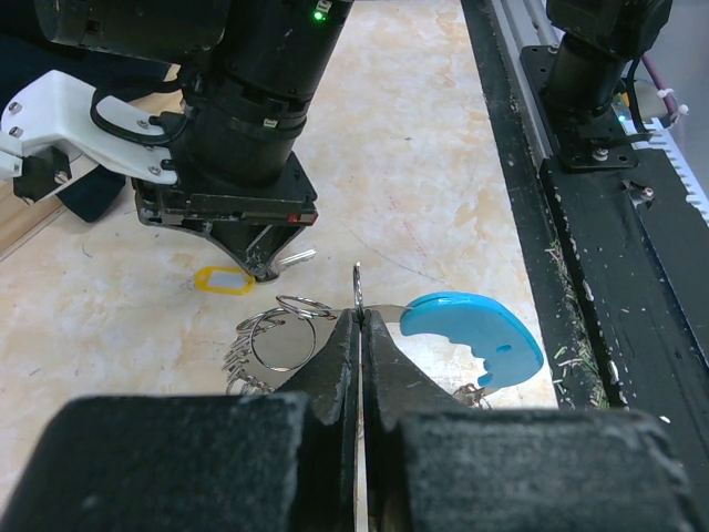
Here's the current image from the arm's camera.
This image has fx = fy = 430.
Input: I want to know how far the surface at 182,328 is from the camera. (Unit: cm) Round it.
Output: 32 cm.
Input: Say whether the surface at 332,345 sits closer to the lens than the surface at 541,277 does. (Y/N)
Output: Y.
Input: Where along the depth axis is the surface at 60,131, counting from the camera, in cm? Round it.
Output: 18 cm.
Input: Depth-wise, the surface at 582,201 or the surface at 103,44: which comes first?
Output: The surface at 103,44.
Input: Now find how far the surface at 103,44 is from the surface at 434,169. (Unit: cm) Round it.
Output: 30 cm.
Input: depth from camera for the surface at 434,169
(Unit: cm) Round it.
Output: 40 cm.
